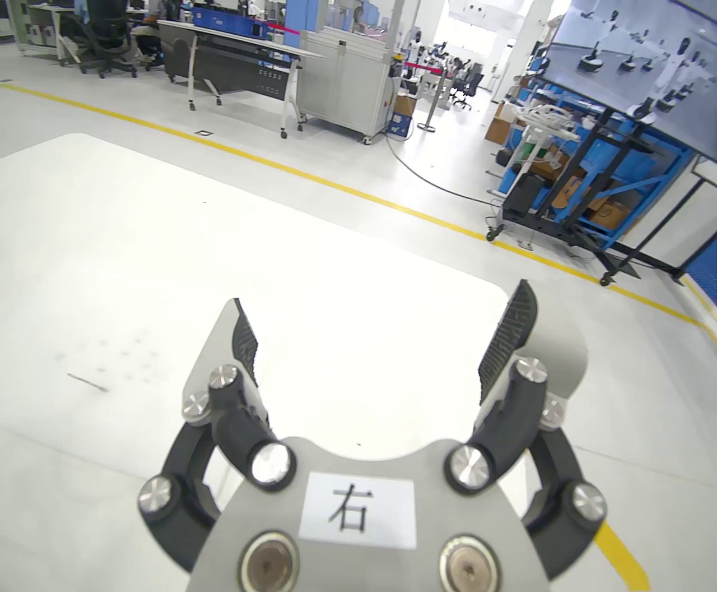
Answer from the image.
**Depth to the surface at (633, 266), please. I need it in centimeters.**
It's 206.6 cm away.

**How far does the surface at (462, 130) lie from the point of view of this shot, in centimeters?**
421.2 cm.

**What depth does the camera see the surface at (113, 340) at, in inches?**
11.3 in or so.

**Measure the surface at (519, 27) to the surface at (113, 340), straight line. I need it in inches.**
About 300.3 in.

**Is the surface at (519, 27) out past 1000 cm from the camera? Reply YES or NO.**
NO.

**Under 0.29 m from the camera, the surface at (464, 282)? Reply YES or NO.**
NO.

